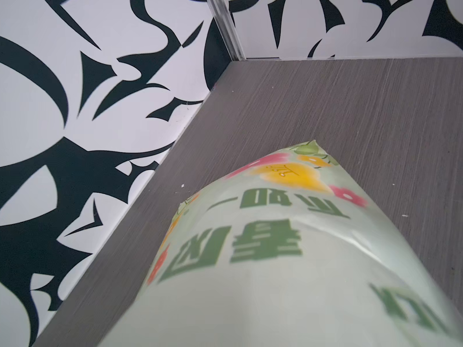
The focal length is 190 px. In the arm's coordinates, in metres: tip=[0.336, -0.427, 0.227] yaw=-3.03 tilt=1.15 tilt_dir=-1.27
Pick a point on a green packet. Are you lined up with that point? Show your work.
Green packet: at (285, 263)
Going straight down, the gripper lands at: (300, 303)
Gap right in the image ≈ 0.029 m, after correcting for the viewing angle (in raw pixels, the point is left of the landing spot)
Gap up in the image ≈ -0.003 m
Image right, in the arm's axes = (cos(yaw), sin(yaw)) = (cos(-3.03), sin(-3.03)) = (-0.994, -0.111)
Image up, in the arm's axes = (-sin(yaw), cos(yaw)) = (0.111, -0.994)
Move = gap right * image right + gap up * image up = 0.029 * (-0.994, -0.111) + (-0.003) * (0.111, -0.994) = (-0.029, 0.000) m
New position = tip + move = (0.336, -0.427) + (-0.029, 0.000) = (0.307, -0.427) m
Distance to move = sqrt((-0.029)^2 + 0.000^2) = 0.029 m
Lined up (within 0.02 m)? 0.029 >= 0.02, so no
